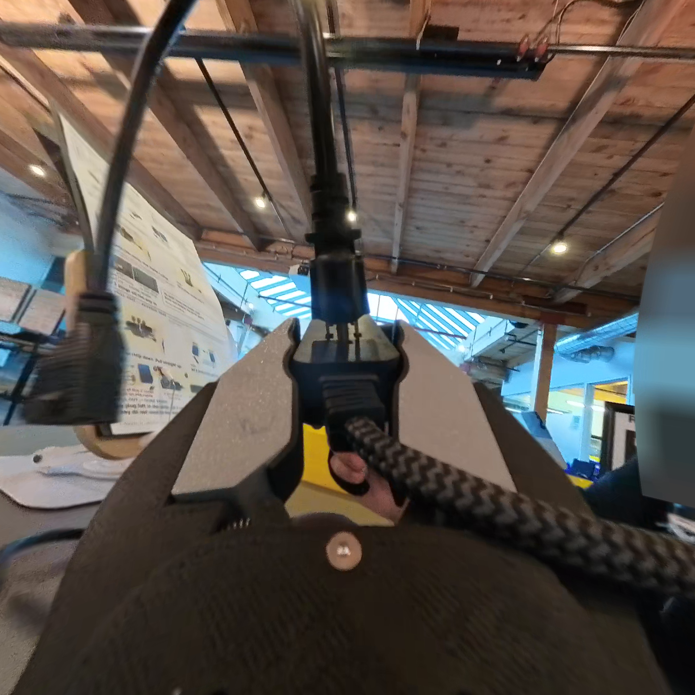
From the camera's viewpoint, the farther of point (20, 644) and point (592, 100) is point (592, 100).
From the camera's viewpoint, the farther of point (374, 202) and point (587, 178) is point (374, 202).
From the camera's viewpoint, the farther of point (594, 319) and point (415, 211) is point (594, 319).
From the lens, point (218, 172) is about 3.8 m away.
